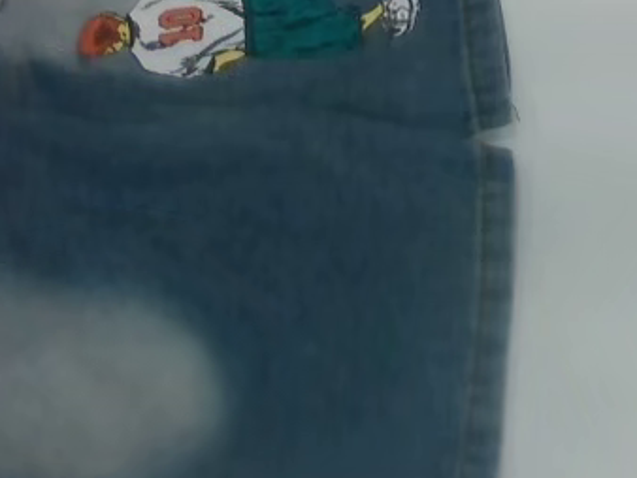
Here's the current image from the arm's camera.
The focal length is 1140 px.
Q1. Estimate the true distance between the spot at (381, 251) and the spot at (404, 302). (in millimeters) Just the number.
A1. 27

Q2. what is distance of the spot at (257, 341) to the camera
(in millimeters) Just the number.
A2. 514

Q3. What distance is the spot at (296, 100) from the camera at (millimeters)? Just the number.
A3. 562

